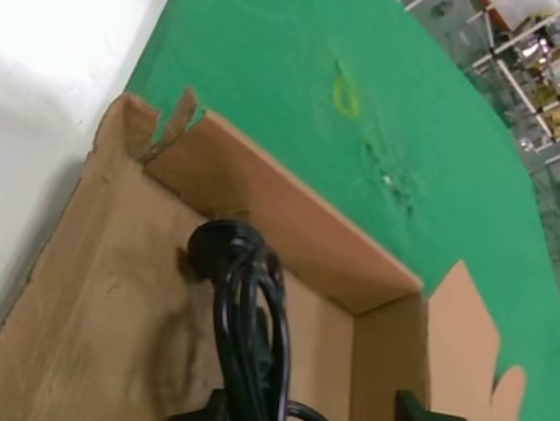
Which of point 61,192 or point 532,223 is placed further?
point 532,223

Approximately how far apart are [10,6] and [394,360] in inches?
11.11

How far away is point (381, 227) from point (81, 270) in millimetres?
264

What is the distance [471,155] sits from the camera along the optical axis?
650 mm

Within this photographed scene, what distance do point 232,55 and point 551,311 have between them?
490mm

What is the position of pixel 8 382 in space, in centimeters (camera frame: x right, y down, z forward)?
(-8.3, 5.3, 16.1)

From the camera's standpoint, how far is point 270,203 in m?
0.277

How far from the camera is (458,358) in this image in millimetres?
342

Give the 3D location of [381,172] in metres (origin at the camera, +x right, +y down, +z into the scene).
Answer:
(0.088, -0.033, 0.463)

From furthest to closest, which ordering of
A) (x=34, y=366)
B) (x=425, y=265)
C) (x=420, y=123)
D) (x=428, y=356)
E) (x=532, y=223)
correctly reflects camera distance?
(x=532, y=223) > (x=420, y=123) > (x=425, y=265) > (x=428, y=356) > (x=34, y=366)

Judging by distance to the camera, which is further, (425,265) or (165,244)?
(425,265)

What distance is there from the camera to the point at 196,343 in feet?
0.823

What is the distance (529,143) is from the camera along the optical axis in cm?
431.3

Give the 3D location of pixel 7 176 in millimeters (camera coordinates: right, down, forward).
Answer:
(-116, -15, 224)

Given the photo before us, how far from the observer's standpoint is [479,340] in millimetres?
391

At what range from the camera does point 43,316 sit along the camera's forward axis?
0.181m

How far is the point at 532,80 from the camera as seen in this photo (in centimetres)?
451.9

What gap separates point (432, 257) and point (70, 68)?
0.333 meters

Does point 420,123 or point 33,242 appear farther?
point 420,123

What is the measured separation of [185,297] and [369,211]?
206 millimetres

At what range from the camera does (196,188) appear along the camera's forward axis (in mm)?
271

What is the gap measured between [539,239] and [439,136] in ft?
0.736

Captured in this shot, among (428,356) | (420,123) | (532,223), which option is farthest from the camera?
(532,223)
